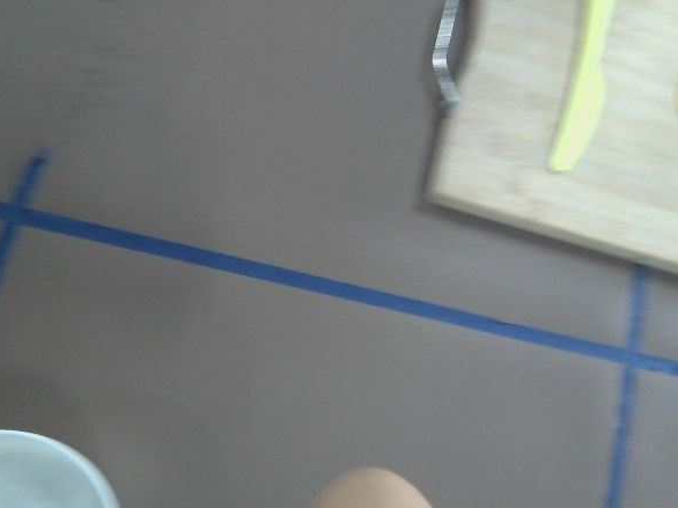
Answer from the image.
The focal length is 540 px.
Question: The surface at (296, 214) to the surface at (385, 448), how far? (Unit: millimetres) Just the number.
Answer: 152

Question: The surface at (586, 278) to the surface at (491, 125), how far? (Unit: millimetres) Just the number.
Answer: 123

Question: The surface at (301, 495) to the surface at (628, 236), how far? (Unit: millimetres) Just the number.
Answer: 271

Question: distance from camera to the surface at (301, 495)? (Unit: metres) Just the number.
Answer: 0.307

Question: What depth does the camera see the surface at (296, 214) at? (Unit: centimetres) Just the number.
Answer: 33.7

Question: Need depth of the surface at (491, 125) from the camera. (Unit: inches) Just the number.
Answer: 14.2

